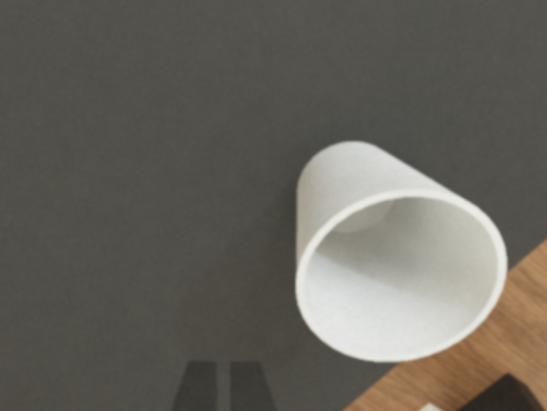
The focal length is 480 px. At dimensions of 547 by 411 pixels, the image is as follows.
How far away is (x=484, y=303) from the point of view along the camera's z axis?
0.741 feet

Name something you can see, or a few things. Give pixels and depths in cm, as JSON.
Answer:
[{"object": "cup", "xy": [390, 257], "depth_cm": 28.3}]

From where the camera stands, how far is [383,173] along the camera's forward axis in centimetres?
21.9

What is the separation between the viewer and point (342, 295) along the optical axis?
0.26 metres

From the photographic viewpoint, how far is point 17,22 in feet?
0.78

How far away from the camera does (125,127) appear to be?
27.0 centimetres

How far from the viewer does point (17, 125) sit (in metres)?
0.26

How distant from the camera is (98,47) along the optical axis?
0.25m

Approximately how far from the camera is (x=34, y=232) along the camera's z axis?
0.29m

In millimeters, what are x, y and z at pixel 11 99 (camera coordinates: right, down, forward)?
(-150, -61, 256)
